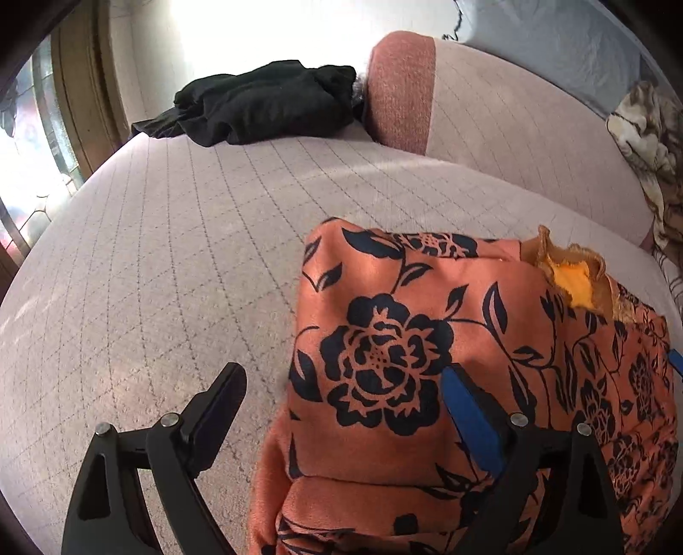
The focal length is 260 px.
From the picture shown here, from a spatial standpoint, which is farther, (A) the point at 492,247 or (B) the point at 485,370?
(A) the point at 492,247

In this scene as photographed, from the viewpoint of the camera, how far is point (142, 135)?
1.116 feet

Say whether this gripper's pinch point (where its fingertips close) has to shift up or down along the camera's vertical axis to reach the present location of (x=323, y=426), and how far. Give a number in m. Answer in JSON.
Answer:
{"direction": "down", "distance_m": 0.023}

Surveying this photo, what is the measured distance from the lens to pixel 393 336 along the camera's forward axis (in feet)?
0.423

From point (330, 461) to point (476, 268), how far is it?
0.132 meters

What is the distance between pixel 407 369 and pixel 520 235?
0.224 metres

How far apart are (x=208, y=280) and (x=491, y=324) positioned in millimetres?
185

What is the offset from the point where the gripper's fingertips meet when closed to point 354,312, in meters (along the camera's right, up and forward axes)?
(0.008, 0.024, 0.008)

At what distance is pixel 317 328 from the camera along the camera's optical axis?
0.435 feet

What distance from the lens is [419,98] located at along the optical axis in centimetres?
29.7

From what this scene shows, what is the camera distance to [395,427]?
0.334 feet

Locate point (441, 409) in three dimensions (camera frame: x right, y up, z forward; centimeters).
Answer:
(4.6, -5.3, 10.6)

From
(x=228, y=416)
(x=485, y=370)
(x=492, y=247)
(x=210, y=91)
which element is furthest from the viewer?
(x=210, y=91)

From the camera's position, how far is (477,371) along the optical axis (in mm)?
113

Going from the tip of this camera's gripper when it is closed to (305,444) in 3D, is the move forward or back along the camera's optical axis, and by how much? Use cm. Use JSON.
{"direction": "back", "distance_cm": 3.2}

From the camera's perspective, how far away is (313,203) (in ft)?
0.759

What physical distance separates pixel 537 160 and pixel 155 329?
53.8 centimetres

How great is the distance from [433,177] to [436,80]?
177mm

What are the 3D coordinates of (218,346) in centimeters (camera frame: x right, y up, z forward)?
(-7.3, -3.2, 14.5)

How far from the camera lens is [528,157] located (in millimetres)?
303

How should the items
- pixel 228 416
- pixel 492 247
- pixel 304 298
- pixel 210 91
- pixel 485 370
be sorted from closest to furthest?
pixel 228 416 → pixel 485 370 → pixel 304 298 → pixel 492 247 → pixel 210 91

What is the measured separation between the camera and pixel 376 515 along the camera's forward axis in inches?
2.91

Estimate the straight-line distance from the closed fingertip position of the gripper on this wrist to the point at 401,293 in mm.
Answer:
50

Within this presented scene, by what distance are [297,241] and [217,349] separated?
0.334ft

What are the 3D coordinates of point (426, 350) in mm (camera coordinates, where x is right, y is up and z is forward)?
(43, -28, 123)

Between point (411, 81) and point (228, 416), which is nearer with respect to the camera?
point (228, 416)

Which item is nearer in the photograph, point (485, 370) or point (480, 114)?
point (485, 370)
